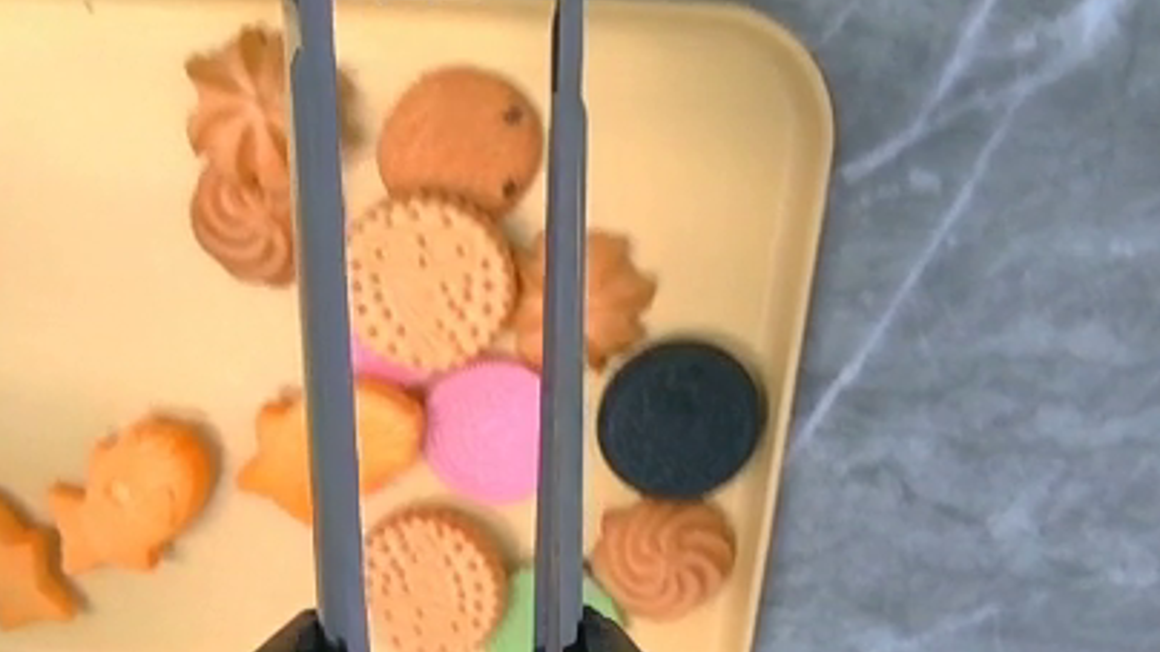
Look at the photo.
Query: What's the grasp width for the black cookie located at (681, 417) in inches? No need to be exact. Write numbers in words.
Result: two inches
Query: Tell me the distance between the tan cookie located at (463, 133) and the pink disc located at (483, 406). (in inches) No need to be exact. Write numbers in words.
Result: three inches
